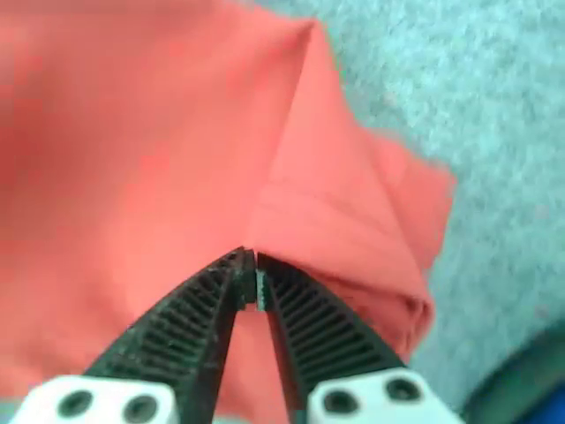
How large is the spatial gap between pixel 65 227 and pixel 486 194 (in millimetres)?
161

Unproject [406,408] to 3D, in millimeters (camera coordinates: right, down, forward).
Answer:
(23, 36, 72)

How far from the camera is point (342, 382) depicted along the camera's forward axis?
76 mm

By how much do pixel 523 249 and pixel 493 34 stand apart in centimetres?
8.3

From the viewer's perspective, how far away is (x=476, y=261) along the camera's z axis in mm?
162

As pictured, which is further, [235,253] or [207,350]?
[235,253]

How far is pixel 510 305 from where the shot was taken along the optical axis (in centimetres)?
16.8

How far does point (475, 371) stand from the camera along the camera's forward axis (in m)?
0.175

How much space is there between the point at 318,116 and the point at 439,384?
0.128 meters

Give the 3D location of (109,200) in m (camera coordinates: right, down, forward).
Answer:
(-0.063, -0.002, 0.151)

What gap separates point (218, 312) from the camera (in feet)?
0.332

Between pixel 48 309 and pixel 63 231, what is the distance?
1.25 inches

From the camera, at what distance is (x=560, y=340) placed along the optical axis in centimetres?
15.8

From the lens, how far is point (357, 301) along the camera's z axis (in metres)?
0.145

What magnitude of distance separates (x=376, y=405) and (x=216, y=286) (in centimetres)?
5.5

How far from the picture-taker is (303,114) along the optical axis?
137mm

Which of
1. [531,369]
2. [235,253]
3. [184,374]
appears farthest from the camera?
[531,369]

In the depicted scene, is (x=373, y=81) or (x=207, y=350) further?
(x=373, y=81)

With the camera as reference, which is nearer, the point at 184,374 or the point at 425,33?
the point at 184,374

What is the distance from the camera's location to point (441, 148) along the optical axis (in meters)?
0.149

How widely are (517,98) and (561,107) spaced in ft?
0.059

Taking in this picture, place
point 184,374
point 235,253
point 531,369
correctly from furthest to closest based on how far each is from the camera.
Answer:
point 531,369
point 235,253
point 184,374

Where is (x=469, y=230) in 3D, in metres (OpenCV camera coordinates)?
(0.075, 0.009, 0.158)
